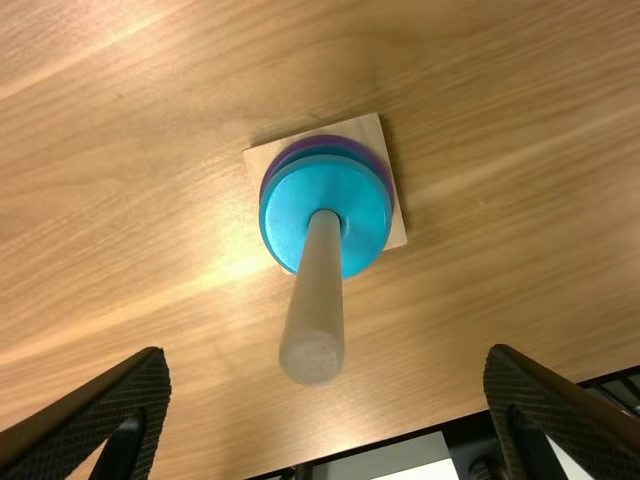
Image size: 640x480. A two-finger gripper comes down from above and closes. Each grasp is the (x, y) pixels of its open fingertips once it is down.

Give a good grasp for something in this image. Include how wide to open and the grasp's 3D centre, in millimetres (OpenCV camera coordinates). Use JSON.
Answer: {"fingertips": [[255, 263], [378, 275]], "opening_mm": 38, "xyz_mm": [-2, 10, 119]}

